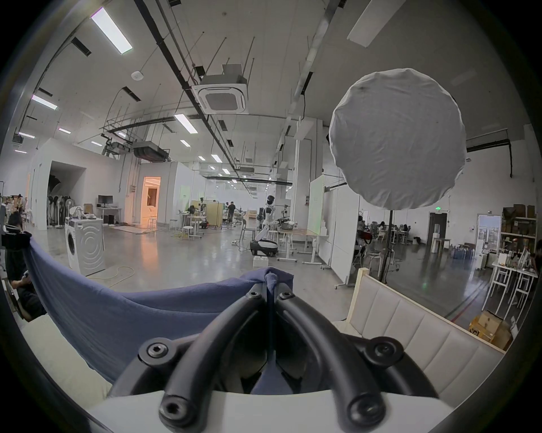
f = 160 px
Along the viewing direction, how far away is the spot at (366, 111)?
~0.57 meters
Depth reading at the spot at (354, 326)?
~0.77 meters
If I drew a straight line from the spot at (366, 111) to the spot at (200, 89), how long would it be?
~2.95 meters
the depth at the spot at (271, 149)?
~7.72 meters
Could you estimate how far the spot at (257, 196) is from the camera?
~7.28 meters
Taking depth into account, what's the distance between the spot at (152, 231) and the spot at (354, 326)?
~6.78 meters
What's the 3D distance the spot at (257, 196) to the spot at (223, 171)?
~2.10 meters
